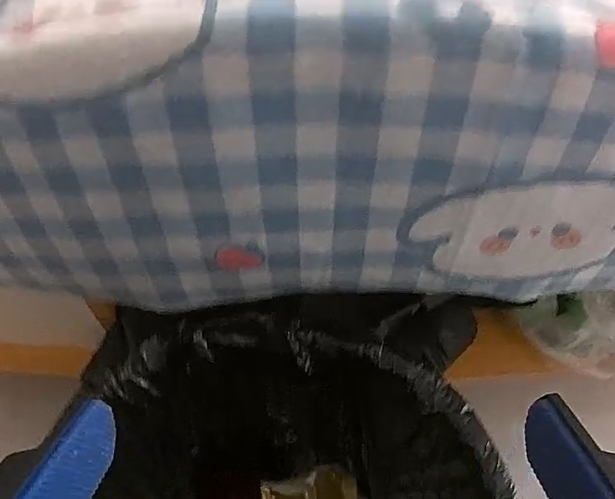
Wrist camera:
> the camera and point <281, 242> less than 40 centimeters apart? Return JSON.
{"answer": true}
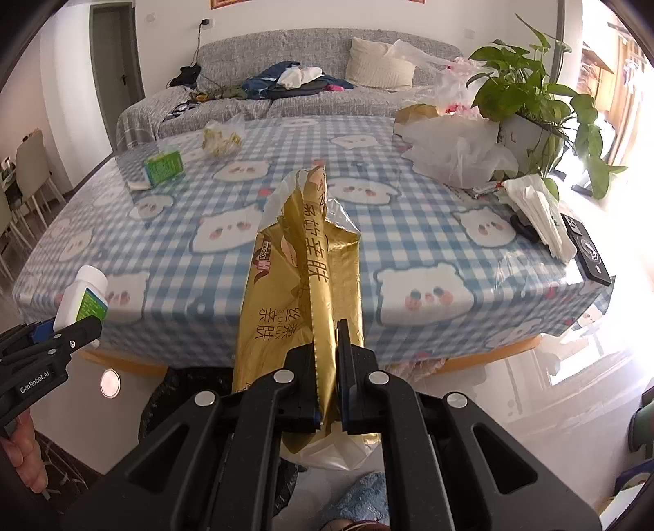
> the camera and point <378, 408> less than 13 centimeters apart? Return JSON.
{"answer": true}
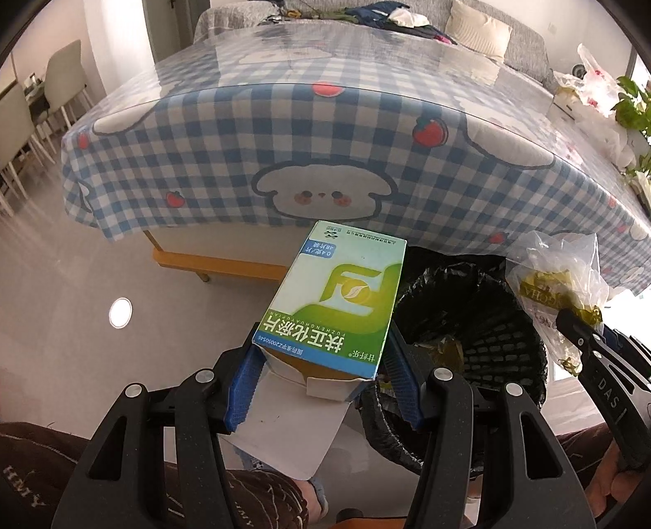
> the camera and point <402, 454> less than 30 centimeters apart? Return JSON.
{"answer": true}
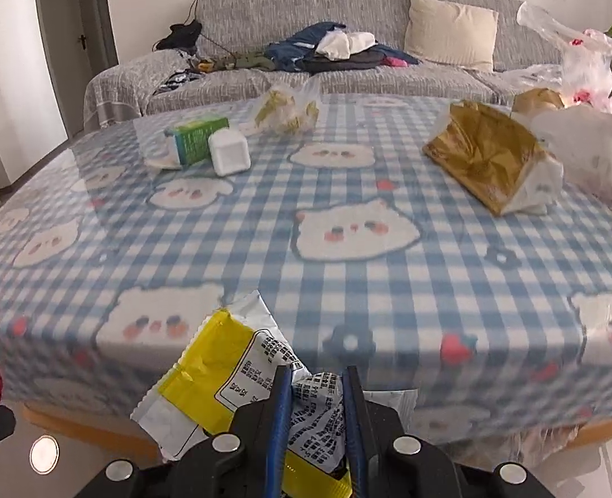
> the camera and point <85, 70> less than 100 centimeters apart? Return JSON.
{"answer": false}
